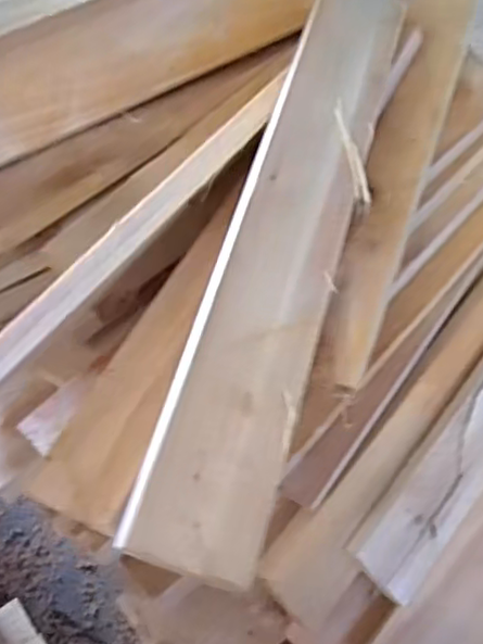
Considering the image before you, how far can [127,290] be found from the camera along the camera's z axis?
53.6cm

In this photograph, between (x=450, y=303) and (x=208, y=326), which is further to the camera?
(x=450, y=303)

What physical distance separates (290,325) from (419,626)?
29.9cm

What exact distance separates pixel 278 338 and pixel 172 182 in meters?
0.132

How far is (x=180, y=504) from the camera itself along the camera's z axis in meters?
0.376

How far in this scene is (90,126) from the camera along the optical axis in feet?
1.935

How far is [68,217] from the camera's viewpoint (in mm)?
539

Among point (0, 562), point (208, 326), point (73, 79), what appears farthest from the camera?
point (0, 562)

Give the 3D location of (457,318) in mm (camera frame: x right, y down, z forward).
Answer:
(189, -3, 615)

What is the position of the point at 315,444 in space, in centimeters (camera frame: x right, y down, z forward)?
(5.5, 9.1, 52.1)

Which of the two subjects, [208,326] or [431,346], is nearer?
[208,326]

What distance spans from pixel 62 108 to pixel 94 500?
0.322 meters

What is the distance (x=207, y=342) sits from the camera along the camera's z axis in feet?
1.374

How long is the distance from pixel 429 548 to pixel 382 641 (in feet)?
0.273

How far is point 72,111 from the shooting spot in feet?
1.898

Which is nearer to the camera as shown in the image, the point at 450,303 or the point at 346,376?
the point at 346,376

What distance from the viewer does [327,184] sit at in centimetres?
49.1

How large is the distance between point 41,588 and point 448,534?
0.720 meters

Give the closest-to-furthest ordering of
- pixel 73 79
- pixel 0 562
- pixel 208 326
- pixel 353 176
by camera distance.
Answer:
1. pixel 208 326
2. pixel 353 176
3. pixel 73 79
4. pixel 0 562

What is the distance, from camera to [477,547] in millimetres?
590

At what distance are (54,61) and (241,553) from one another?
0.394 m

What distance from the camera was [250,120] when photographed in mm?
516

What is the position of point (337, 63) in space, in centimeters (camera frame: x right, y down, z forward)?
(7.2, -19.5, 53.8)
